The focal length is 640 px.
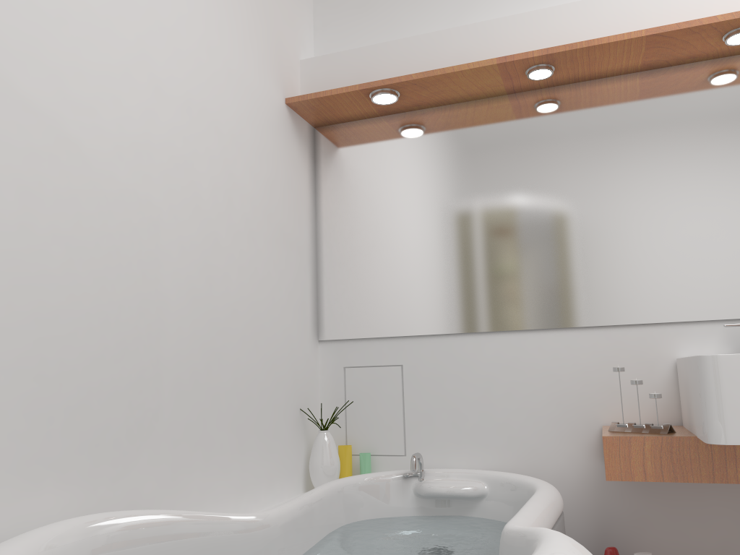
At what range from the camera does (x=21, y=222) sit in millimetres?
1260

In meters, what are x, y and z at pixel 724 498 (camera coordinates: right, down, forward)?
(1.11, 0.69, 2.01)

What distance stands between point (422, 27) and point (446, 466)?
1706mm

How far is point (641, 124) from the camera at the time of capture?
2231 mm

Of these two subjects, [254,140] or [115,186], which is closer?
[115,186]

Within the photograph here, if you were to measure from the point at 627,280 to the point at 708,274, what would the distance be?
25 centimetres

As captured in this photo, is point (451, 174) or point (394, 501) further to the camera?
point (451, 174)

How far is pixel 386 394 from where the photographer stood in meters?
2.42

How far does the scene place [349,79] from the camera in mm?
2499

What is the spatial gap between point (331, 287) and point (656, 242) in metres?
1.20

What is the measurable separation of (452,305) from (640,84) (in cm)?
102

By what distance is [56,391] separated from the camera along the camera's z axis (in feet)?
4.29

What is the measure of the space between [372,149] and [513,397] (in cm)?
110

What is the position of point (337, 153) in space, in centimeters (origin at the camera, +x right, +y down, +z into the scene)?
(-13, -51, 262)

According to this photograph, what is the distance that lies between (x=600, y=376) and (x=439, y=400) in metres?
0.57

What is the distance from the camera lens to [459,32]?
2369 millimetres

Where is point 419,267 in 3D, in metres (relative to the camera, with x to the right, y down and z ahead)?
(0.19, -0.04, 2.44)

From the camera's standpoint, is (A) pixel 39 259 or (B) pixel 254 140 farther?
(B) pixel 254 140

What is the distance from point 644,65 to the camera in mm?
2209

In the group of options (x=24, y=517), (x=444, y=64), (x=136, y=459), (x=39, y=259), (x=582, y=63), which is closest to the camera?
(x=24, y=517)

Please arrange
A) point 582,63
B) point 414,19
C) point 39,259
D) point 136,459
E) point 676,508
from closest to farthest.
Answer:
point 39,259, point 136,459, point 676,508, point 582,63, point 414,19

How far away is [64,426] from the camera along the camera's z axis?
51.9 inches

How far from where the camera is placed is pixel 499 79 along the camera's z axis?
7.48ft
